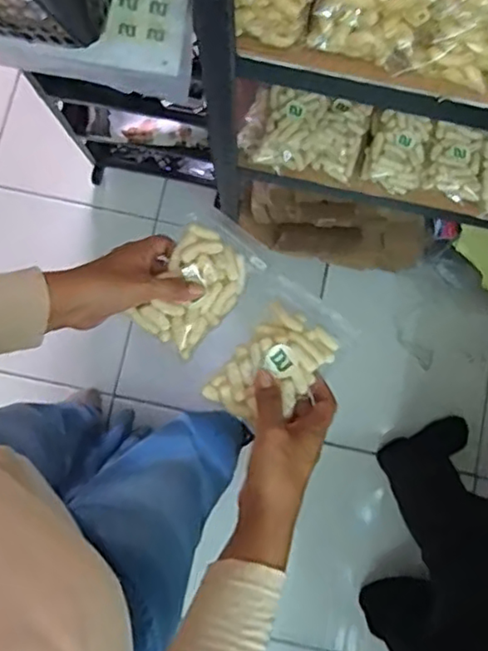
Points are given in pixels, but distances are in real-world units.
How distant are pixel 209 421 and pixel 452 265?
1.895ft

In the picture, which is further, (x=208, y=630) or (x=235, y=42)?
(x=235, y=42)

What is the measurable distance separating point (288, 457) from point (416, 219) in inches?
33.94

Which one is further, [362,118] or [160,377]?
[160,377]

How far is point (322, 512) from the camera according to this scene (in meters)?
1.527

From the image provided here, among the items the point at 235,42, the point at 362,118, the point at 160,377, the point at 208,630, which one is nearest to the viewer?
the point at 208,630

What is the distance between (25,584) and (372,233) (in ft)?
3.244

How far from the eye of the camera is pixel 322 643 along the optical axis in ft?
4.466

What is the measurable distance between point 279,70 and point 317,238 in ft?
1.934

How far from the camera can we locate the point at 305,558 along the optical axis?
1.499 m

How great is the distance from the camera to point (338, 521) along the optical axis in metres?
1.491

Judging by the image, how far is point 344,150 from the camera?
859mm

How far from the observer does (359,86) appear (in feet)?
1.899

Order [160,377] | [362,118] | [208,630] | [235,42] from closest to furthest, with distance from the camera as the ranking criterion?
[208,630], [235,42], [362,118], [160,377]

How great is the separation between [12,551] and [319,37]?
1.494 ft

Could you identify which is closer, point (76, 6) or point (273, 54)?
point (76, 6)

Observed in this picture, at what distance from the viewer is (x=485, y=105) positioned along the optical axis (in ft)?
1.866

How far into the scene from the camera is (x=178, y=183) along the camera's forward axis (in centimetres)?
137.6

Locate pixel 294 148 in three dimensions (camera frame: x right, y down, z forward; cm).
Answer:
(7.0, -25.2, 83.8)

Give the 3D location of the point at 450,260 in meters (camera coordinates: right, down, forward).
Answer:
(0.418, -0.141, 1.248)

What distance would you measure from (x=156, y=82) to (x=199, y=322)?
0.976ft

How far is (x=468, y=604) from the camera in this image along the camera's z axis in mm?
733

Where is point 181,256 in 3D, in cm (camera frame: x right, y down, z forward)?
(-5.9, -7.1, 59.0)
